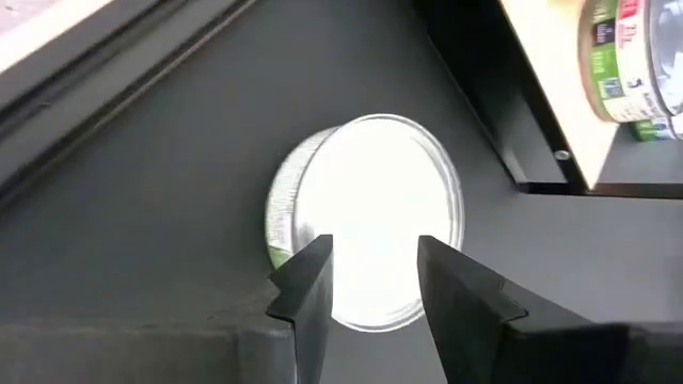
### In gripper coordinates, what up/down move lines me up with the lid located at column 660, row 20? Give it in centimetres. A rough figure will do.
8 cm up

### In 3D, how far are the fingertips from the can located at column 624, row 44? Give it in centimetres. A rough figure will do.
roughly 19 cm

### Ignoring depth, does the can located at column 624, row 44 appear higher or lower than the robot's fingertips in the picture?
higher

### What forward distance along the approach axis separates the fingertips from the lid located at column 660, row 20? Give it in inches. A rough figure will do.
roughly 4 in

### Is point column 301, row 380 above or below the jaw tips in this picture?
below

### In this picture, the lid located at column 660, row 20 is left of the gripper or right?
right

